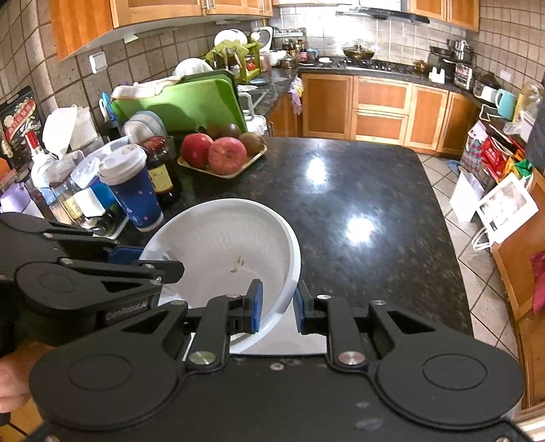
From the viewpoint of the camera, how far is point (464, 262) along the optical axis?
1427 mm

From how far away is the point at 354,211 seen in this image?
17.02 inches

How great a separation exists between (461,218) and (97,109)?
247.4cm

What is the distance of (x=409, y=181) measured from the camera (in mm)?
486

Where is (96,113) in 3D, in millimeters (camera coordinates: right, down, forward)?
(-770, -466, 793)

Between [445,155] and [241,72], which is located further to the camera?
[445,155]

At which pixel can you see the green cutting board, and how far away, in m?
[180, 103], 0.597 m

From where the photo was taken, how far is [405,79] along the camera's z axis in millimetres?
1910

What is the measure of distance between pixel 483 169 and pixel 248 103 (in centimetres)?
198.6

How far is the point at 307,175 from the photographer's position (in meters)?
0.515

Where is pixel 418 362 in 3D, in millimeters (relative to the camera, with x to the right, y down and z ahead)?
(35, 35, 49)

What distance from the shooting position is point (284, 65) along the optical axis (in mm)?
2085

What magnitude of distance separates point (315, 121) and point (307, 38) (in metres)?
1.046

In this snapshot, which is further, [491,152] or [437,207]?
[491,152]

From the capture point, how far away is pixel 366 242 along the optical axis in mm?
383

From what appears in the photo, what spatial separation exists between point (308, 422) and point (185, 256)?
0.175 metres

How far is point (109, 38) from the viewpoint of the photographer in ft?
1.920

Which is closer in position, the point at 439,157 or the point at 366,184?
the point at 366,184
